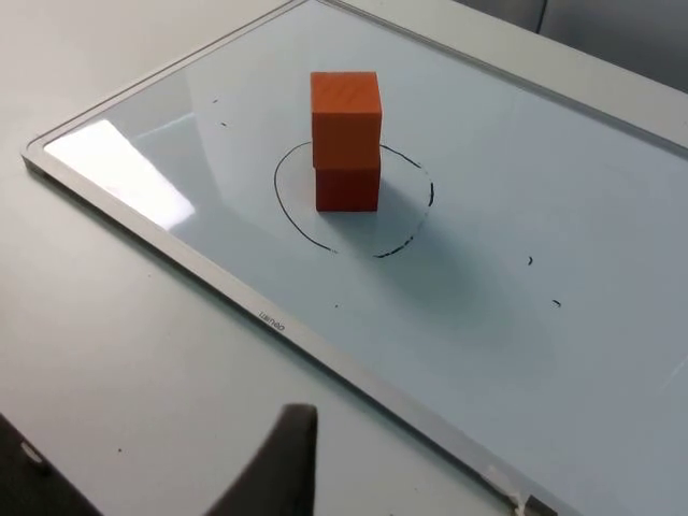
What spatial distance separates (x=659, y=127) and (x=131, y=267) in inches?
19.94

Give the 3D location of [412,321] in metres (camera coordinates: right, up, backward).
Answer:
(0.049, -0.032, -0.466)

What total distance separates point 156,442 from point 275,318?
115 millimetres

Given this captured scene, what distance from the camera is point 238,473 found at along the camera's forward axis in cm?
39.5

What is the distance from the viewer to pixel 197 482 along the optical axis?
0.39 m

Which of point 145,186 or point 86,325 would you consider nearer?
point 86,325

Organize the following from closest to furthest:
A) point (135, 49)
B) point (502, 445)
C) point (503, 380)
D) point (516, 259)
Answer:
point (502, 445) → point (503, 380) → point (516, 259) → point (135, 49)

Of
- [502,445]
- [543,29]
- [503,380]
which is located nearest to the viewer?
[502,445]

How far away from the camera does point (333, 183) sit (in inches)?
19.92

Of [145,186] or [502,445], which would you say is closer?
[502,445]

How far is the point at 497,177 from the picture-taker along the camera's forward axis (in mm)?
571

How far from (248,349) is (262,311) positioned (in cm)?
3.1

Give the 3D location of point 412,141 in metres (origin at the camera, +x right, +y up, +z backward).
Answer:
(0.063, 0.124, -0.599)

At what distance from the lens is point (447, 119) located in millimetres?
624

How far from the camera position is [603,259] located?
1.682 ft

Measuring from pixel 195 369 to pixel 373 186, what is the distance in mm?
193

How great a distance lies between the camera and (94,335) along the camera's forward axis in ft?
1.50

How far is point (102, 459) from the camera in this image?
399 mm

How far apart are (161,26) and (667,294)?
0.58 meters

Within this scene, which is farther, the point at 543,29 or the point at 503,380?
the point at 543,29

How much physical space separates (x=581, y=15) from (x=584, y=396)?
533 mm

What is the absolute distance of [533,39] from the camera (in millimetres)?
743

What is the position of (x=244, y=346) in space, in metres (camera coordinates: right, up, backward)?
(-0.068, -0.049, -0.455)
